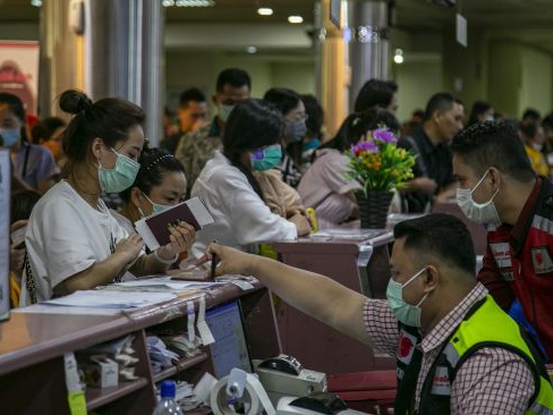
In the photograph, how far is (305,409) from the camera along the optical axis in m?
3.51

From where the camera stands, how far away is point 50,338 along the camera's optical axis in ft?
9.58

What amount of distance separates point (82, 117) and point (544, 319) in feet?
5.78

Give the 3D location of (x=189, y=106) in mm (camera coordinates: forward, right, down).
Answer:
(10841, -765, -895)

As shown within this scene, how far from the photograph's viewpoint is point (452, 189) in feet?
28.1

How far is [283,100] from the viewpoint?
761 cm

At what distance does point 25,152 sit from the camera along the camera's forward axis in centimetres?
816

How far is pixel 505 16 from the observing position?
896 inches

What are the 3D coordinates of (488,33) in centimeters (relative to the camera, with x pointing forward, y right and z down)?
(2609, 449, -368)

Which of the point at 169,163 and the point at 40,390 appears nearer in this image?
the point at 40,390

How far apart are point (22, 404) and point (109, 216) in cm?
137

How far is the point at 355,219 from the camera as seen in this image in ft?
24.2

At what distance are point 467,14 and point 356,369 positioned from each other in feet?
57.5

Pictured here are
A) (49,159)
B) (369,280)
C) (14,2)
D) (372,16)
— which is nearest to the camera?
(369,280)

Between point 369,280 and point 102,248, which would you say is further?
point 369,280

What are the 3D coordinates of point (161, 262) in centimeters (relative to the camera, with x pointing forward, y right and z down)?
(448, -42, 20)

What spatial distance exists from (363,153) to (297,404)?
3.40 meters

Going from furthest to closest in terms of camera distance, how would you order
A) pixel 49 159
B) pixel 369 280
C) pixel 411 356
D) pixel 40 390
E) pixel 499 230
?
1. pixel 49 159
2. pixel 369 280
3. pixel 499 230
4. pixel 411 356
5. pixel 40 390

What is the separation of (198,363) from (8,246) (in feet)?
4.13

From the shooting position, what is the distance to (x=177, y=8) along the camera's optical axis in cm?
2026

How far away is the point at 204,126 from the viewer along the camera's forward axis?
799 cm

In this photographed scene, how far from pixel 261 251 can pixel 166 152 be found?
0.76 meters
